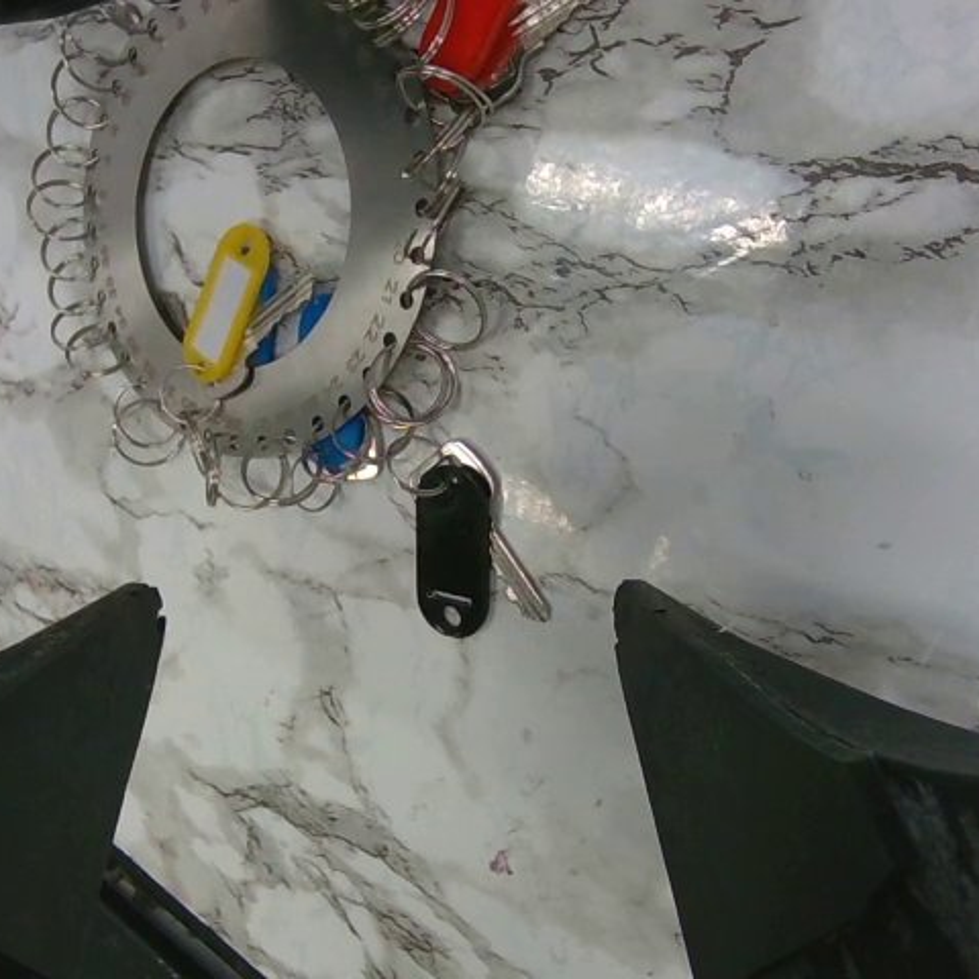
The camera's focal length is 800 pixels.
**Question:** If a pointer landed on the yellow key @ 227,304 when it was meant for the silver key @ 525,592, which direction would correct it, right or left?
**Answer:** Right

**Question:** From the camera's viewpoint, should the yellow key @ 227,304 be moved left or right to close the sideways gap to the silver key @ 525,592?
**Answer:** Right

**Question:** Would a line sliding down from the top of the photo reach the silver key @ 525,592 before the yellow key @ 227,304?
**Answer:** No

